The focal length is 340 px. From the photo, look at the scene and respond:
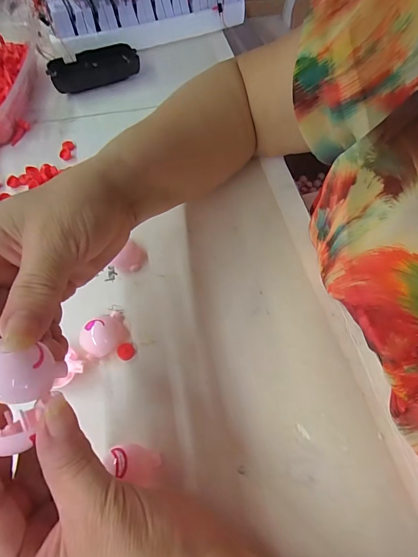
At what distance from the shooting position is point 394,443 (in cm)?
22.6

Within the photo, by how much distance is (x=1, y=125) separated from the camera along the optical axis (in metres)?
0.365

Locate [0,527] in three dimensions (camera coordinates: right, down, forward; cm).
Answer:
(-8.2, 9.8, 13.3)

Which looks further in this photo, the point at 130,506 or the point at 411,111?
the point at 411,111

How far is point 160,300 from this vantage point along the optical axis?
28.3 cm

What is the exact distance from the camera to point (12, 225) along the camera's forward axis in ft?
0.543

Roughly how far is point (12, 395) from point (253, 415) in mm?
158

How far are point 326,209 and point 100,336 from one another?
0.660 feet

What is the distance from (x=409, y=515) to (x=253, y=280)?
0.186 metres

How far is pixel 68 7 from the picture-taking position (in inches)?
16.64

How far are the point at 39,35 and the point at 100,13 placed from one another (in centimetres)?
12.3

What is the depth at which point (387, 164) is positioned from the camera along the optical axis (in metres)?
0.220

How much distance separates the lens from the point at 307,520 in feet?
0.671

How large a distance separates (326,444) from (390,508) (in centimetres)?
4.8

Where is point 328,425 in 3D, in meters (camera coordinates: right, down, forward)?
(0.082, 0.101, 0.230)

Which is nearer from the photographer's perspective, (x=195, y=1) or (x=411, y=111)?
(x=411, y=111)

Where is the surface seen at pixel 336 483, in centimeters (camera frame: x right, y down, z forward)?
(8.1, 13.0, 21.4)

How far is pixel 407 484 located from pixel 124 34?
571mm

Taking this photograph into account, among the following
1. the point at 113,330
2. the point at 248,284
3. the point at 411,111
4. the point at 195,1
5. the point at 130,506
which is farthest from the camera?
the point at 195,1

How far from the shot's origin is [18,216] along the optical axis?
167 mm

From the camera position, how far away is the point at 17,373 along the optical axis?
14.7cm

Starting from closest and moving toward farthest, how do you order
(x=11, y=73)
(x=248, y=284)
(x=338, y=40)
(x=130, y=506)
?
(x=130, y=506) < (x=338, y=40) < (x=248, y=284) < (x=11, y=73)

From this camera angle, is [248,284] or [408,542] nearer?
[408,542]
